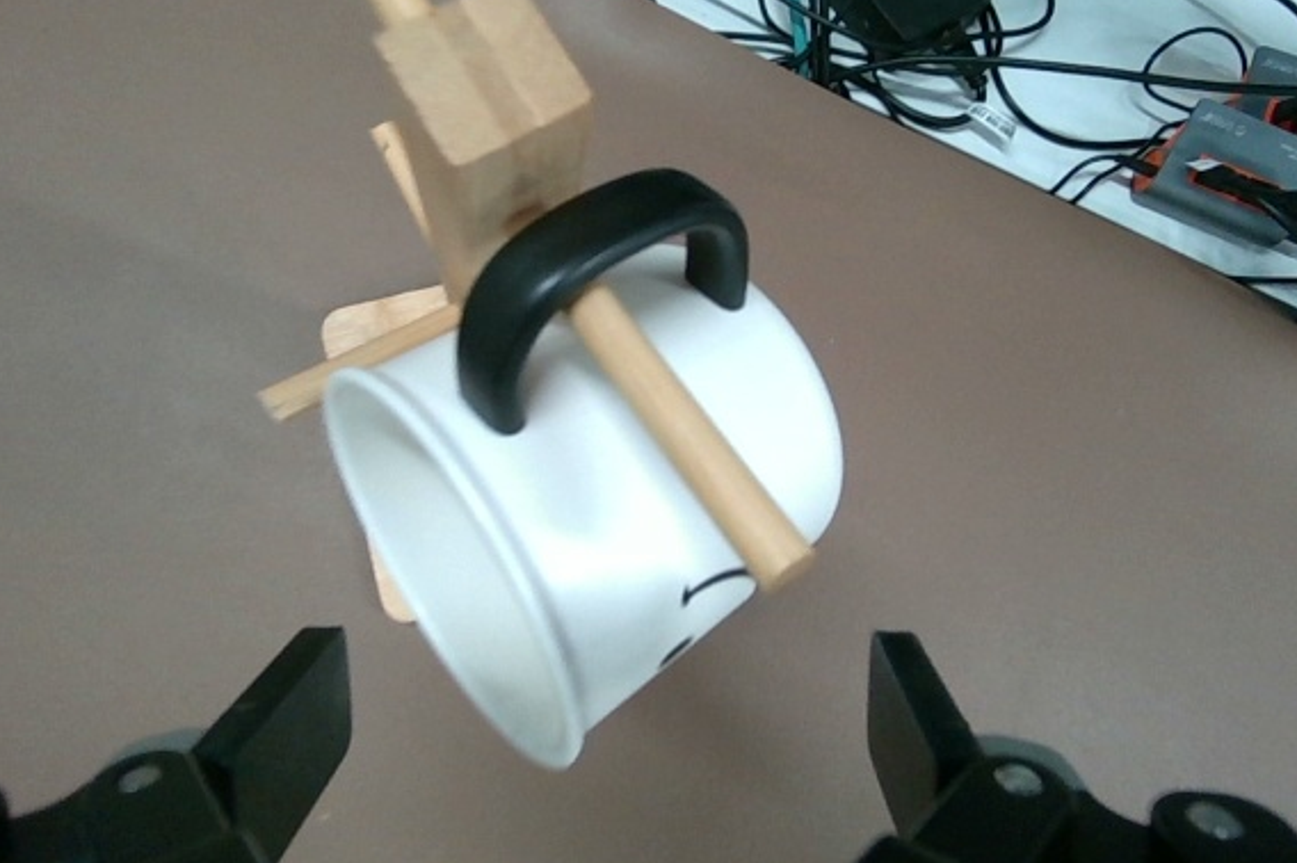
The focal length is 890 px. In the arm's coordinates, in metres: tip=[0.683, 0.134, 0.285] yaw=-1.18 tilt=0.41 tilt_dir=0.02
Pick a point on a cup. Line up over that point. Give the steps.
Cup: at (613, 530)
Going straight down, the gripper lands at: (609, 679)
Gap right in the image: about -0.001 m
Gap up in the image: about 0.026 m
Image right, in the arm's axes = (cos(yaw), sin(yaw)) = (cos(-1.18), sin(-1.18)) = (0.381, -0.925)
Image up, in the arm's axes = (-sin(yaw), cos(yaw)) = (0.925, 0.381)
Move = gap right * image right + gap up * image up = -0.001 * (0.381, -0.925) + 0.026 * (0.925, 0.381) = (0.024, 0.011) m
Goal = tip + move = (0.683, 0.134) + (0.024, 0.011) = (0.707, 0.145) m
Distance to move = sqrt(0.024^2 + 0.011^2) = 0.026 m
Lined up before moving (within 0.02 m)? 0.026 >= 0.02, so no
